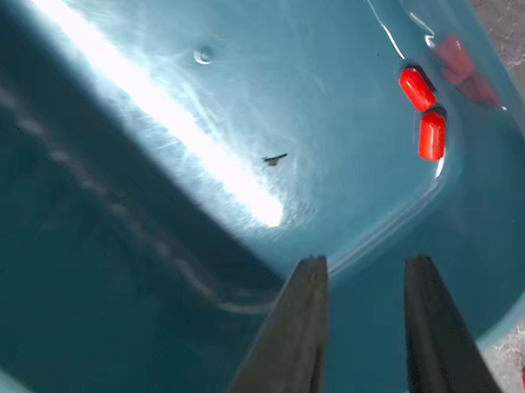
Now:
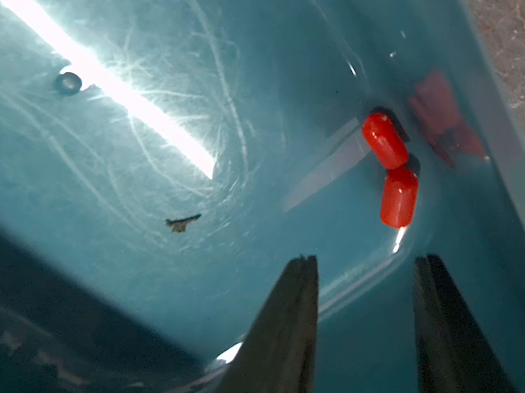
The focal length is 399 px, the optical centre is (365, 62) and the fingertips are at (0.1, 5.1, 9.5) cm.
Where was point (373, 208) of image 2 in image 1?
[413, 145]
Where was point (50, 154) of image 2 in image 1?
[191, 106]
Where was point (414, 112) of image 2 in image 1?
[437, 67]
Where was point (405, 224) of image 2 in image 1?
[439, 157]
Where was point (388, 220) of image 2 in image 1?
[425, 154]
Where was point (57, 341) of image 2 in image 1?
[189, 254]
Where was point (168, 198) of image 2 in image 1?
[264, 140]
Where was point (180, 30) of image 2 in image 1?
[272, 15]
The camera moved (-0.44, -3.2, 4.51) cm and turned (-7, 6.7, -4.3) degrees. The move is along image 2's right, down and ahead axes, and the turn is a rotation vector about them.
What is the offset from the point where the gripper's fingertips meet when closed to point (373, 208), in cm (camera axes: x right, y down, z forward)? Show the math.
Match in image 1: (413, 145)
Lens distortion: small
With the camera's turn undone = (413, 145) rotated by (7, -6.7, 4.3) degrees = (361, 96)
Disparity in y = 96 − 208 = -112 px
Pixels from centre = 96 − 62 = 34 px
Depth = (focal length × move down − pixels from centre × move ahead) ÷ disparity = (399 × (-3.2) − 34 × 4.51) ÷ (-112) = (-1276.8 − 153.34) ÷ (-112) = -1430.14 ÷ (-112) = 12.8 cm
Right of the camera ≈ 0.3 cm
Down from the camera ≈ 4.4 cm
From the fingertips = (right, down, depth) − fingertips = (0.3, 4.4, 12.8) − (0.1, 5.1, 9.5) = (0.2, -0.7, 3.3) cm
Between the fingers? no
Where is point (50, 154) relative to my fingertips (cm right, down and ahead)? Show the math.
Match in image 1: (191, 106)
Lens distortion: small
With the camera's turn undone = (191, 106) rotated by (7, -6.7, 4.3) degrees = (132, 43)
Disparity in y = 43 − 154 = -111 px
Pixels from centre = 43 − 62 = -19 px
Depth = (focal length × move down − pixels from centre × move ahead) ÷ disparity = (399 × (-3.2) − (-19) × 4.51) ÷ (-111) = (-1276.8 − (-85.69)) ÷ (-111) = -1191.11 ÷ (-111) = 10.7 cm
Right of the camera ≈ -8.5 cm
Down from the camera ≈ 2.3 cm
From the fingertips = (right, down, depth) − fingertips = (-8.5, 2.3, 10.7) − (0.1, 5.1, 9.5) = (-8.6, -2.8, 1.2) cm
Between the fingers? no
